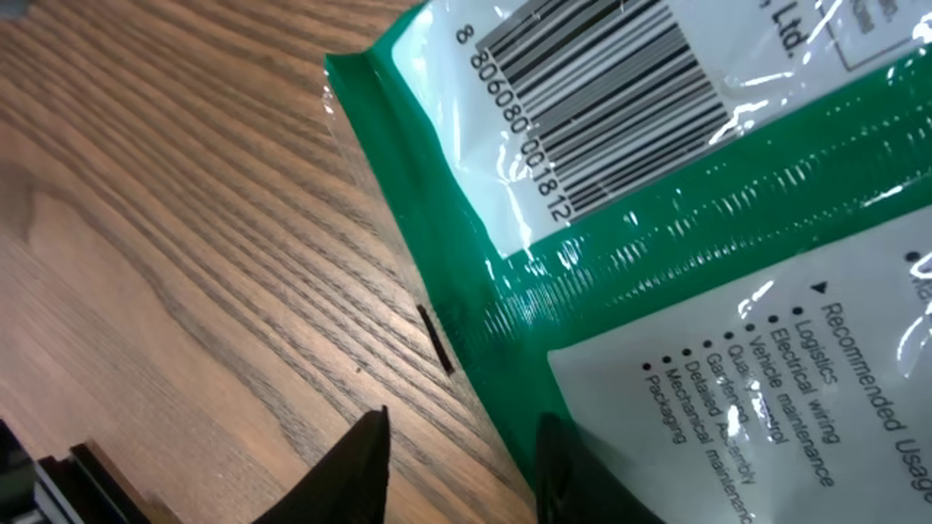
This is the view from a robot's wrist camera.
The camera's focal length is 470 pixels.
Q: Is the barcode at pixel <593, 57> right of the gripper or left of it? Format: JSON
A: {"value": "right"}
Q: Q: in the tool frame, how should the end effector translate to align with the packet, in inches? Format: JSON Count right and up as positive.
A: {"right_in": 1.4, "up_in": 2.0}
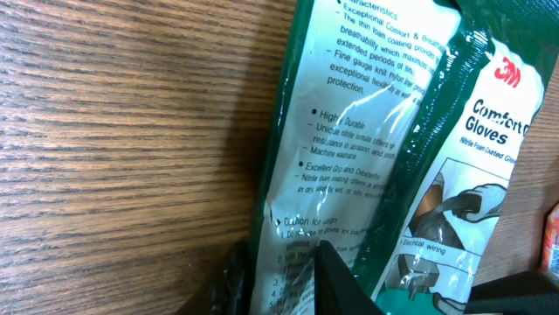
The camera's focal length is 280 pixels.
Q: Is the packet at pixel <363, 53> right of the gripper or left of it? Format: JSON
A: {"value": "right"}
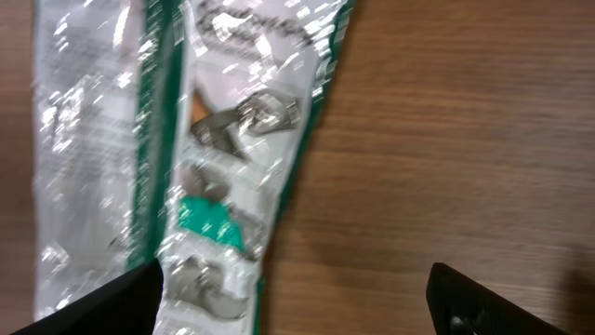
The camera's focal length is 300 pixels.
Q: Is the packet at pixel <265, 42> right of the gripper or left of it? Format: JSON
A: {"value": "left"}
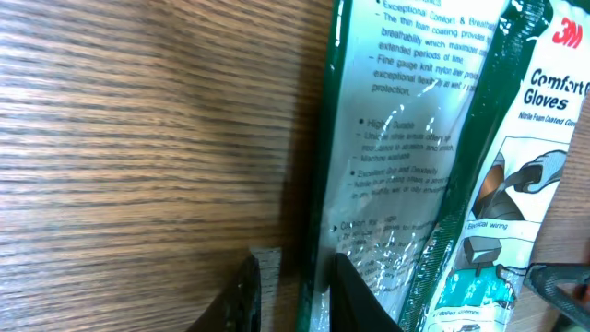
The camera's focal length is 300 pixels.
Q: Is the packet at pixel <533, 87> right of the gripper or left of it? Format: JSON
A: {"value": "right"}
